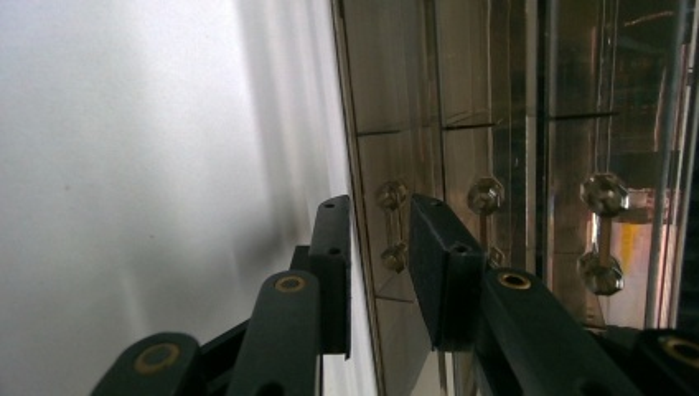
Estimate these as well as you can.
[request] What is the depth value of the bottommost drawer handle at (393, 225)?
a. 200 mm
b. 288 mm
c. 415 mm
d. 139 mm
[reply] d
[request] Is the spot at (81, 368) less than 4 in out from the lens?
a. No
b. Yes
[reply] b
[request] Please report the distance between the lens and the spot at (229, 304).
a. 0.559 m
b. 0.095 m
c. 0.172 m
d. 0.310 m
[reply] b
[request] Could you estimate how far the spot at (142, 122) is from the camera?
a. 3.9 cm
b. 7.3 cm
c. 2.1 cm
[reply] b
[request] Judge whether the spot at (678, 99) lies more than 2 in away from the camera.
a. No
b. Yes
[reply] b
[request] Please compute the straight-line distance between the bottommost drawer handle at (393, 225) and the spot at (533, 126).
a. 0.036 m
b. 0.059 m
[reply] b
